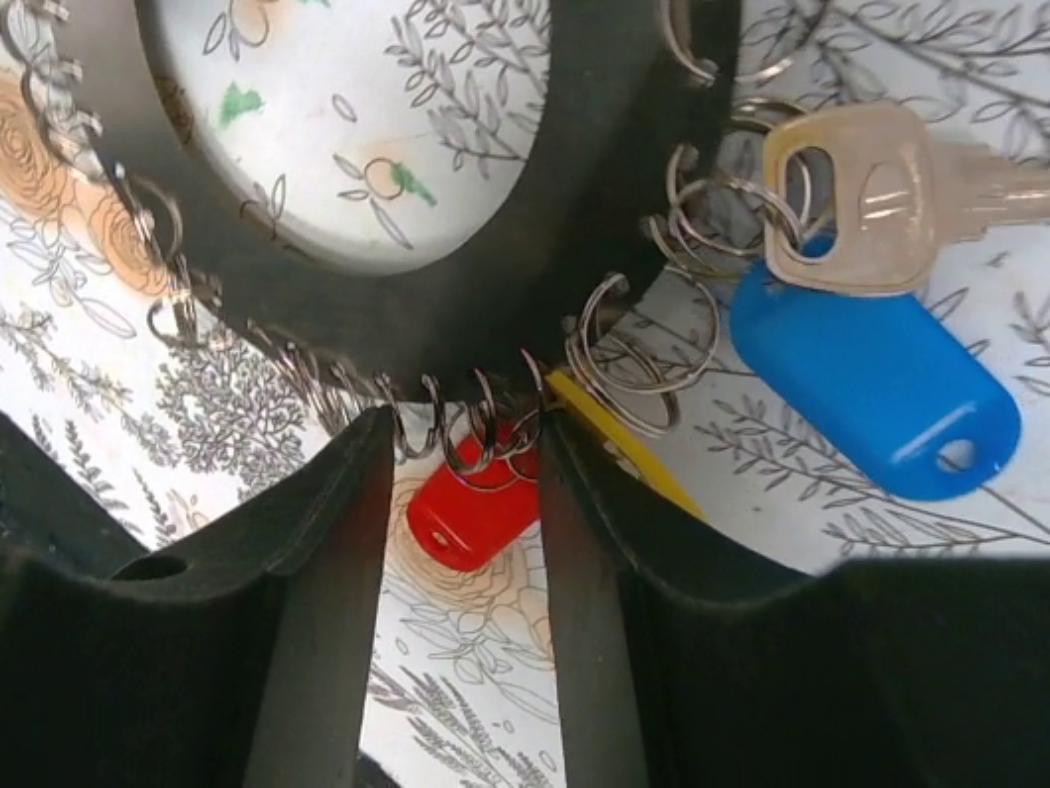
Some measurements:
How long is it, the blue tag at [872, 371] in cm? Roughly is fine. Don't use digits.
five centimetres
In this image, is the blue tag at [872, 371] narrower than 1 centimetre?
no
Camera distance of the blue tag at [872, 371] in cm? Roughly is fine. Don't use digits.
eleven centimetres
